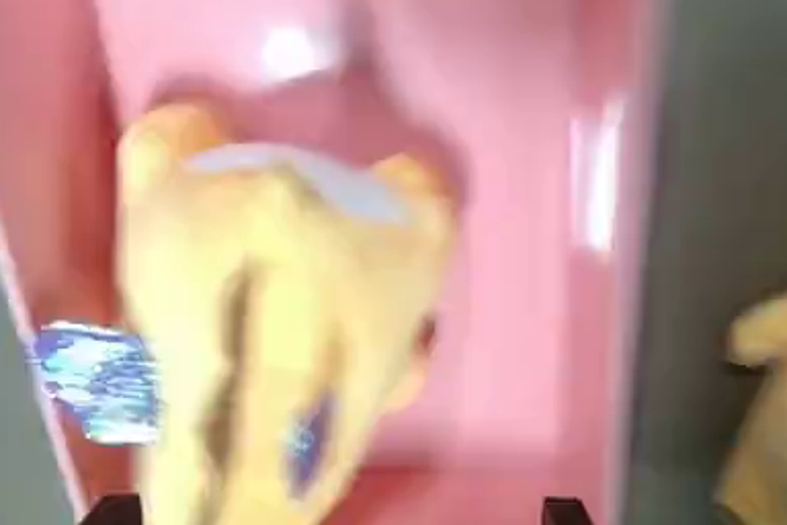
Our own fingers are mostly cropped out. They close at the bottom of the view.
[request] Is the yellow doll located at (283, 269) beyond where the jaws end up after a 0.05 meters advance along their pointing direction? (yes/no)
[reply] Yes.
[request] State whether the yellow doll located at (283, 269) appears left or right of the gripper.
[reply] Left.
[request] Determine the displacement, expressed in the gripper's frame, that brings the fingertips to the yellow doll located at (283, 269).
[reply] Left 0.031 meters; up 0.031 meters; forward 0.131 meters.
